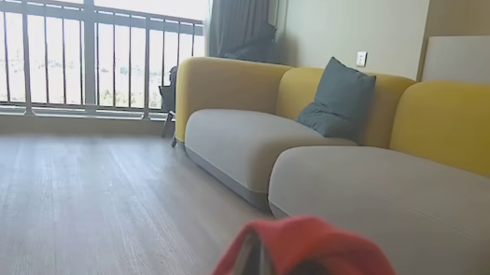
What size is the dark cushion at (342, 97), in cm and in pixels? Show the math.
Actual size: about 31.4 cm
Endpoints: (324, 136), (356, 71)
Size in pixels = sqrt((356 - 324)^2 + (136 - 71)^2) = 72 px
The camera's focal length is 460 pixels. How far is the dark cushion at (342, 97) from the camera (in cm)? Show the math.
Distance = focal length * actual size / size in pixels = 460 * 31.4 / 72 = 200.6 cm
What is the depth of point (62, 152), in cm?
255.1
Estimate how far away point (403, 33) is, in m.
2.18
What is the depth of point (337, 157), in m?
1.53
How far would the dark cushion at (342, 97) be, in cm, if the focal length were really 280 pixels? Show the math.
Distance = focal length * actual size / size in pixels = 280 * 31.4 / 72 = 122.1 cm
